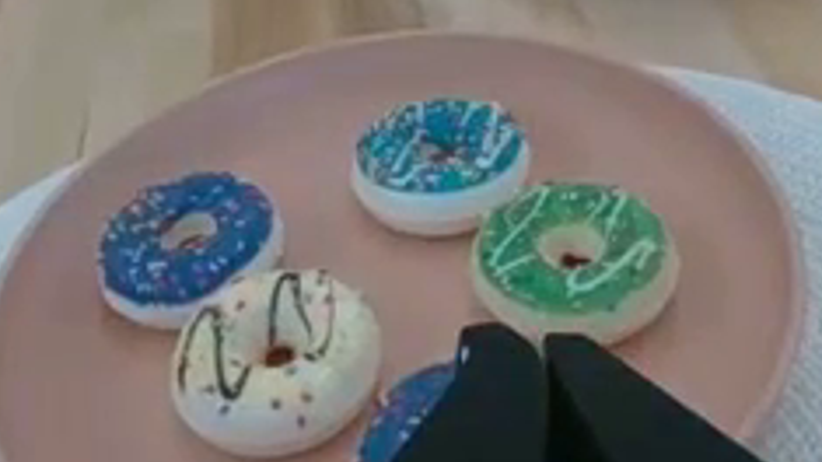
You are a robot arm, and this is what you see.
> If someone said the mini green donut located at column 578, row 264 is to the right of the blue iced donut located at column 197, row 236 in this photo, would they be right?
yes
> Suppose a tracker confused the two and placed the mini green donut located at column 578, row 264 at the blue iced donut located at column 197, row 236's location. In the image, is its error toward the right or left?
left
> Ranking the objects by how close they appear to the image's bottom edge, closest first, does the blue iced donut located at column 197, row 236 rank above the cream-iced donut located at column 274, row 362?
no
